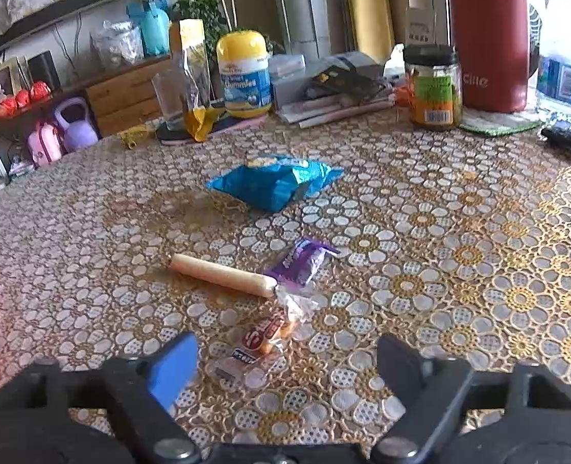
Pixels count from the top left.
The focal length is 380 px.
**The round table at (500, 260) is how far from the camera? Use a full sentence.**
The scene depth at the round table at (500, 260) is 0.208 m.

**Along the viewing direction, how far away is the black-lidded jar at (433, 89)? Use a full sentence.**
From the look of it, the black-lidded jar at (433, 89) is 0.341 m from the camera.

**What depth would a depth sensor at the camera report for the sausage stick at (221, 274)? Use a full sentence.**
The camera is separated from the sausage stick at (221, 274) by 0.224 m.

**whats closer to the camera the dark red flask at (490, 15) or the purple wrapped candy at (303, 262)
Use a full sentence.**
Weighing the dark red flask at (490, 15) against the purple wrapped candy at (303, 262) for camera distance, the nearer is the purple wrapped candy.

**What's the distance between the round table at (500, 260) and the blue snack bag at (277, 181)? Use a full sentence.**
The actual distance between the round table at (500, 260) and the blue snack bag at (277, 181) is close to 0.156 m.

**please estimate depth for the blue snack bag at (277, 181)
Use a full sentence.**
From the viewpoint of this photo, the blue snack bag at (277, 181) is 0.263 m away.

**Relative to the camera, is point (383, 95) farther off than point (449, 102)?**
yes

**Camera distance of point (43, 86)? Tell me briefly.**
Point (43, 86) appears at a camera distance of 1.382 m.

